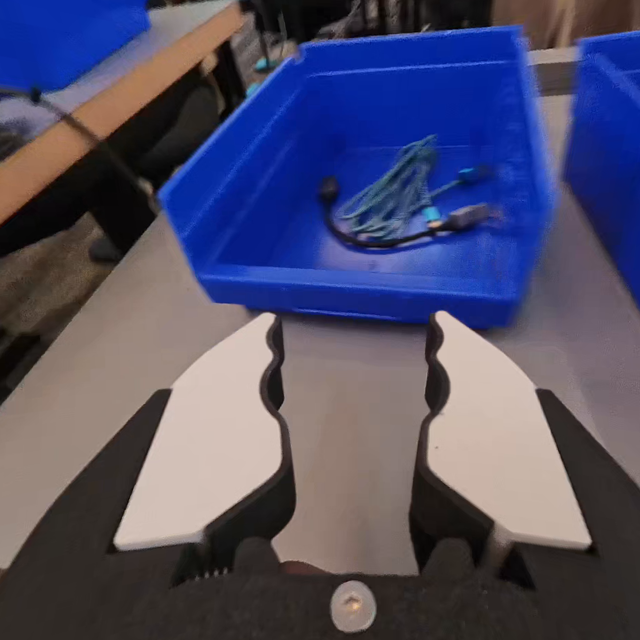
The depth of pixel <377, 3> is 220 centimetres.
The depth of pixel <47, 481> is 24 centimetres.
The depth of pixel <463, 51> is 36 centimetres.
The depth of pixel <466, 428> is 8 centimetres.
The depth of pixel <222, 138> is 29 centimetres.
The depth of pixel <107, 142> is 44 centimetres.
